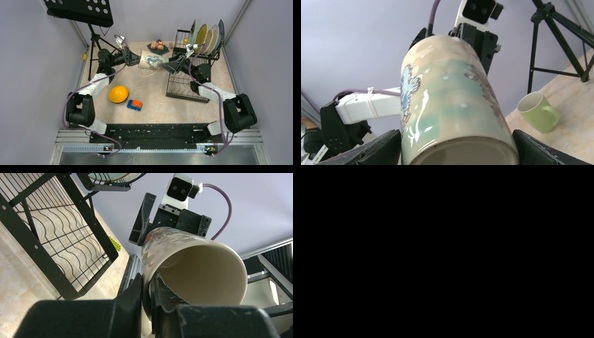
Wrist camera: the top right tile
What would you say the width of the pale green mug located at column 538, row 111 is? 7.7 cm.
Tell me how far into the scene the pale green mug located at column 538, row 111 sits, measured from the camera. 51.6 cm.
